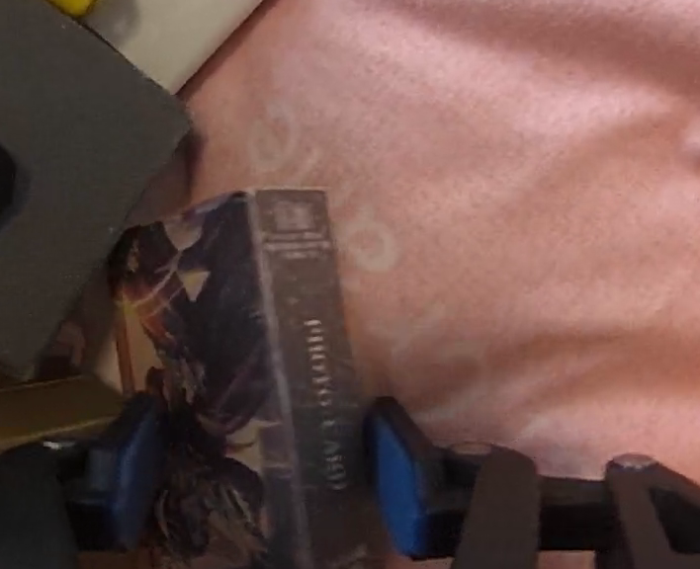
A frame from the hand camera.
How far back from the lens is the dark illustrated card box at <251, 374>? 12.8 cm.
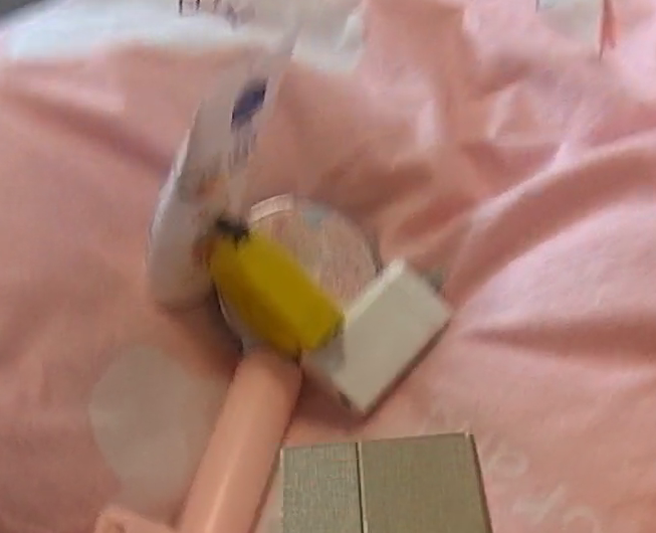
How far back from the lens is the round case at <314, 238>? 33.4 cm.
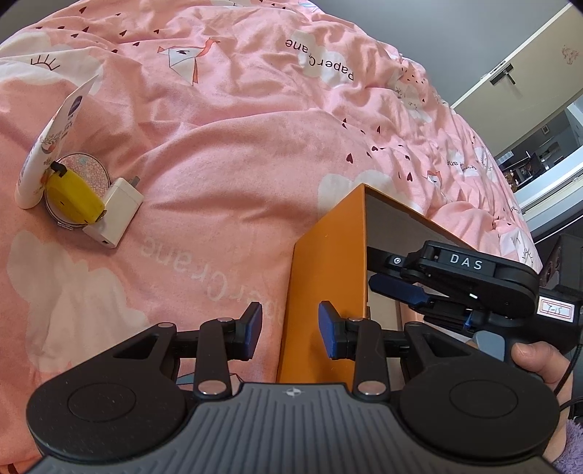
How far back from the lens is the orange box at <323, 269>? 22.1 cm.
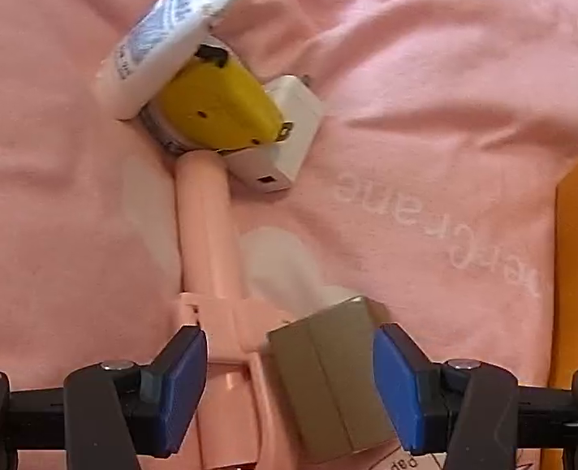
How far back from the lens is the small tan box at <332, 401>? 22.8 cm.
